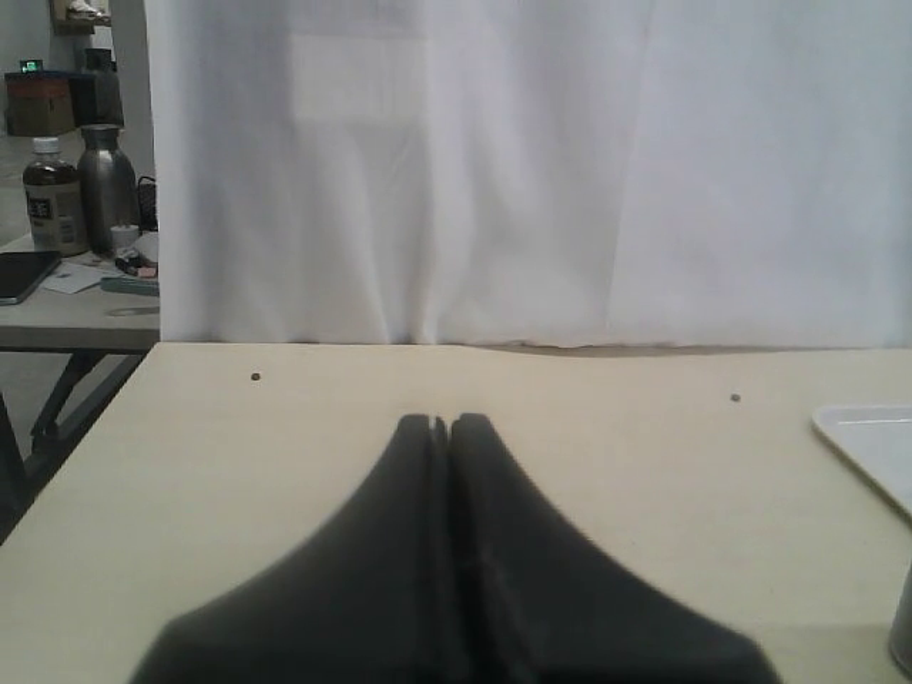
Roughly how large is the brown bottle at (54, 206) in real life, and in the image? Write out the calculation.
Actual size: about 15.6 cm
Edge pixels: (45, 138), (60, 251)
Apparent size = sqrt((60 - 45)^2 + (251 - 138)^2) = 114 px
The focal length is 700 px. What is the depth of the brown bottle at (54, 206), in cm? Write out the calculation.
Depth = focal length * actual size / apparent size = 700 * 15.6 / 114 = 95.8 cm
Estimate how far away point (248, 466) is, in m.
0.516
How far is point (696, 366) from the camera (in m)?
0.693
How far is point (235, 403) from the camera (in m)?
0.599
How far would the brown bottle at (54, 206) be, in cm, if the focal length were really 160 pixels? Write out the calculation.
Depth = focal length * actual size / apparent size = 160 * 15.6 / 114 = 21.9 cm
